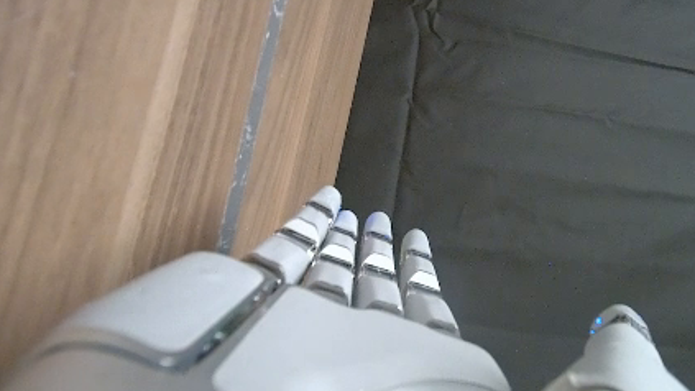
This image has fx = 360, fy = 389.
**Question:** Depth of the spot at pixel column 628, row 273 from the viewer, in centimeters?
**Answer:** I'd estimate 44.1 centimeters.

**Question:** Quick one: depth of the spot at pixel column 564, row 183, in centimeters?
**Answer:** Its depth is about 46.6 centimeters.

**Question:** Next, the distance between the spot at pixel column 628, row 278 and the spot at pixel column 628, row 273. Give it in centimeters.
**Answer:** Best guess: 0.6 centimeters.

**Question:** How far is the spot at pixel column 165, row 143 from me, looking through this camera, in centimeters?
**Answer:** It's about 17.7 centimeters away.

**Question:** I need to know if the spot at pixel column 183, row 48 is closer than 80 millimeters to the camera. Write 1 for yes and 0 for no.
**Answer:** 0

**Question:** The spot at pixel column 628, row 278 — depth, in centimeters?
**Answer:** 44.0 centimeters from the camera.

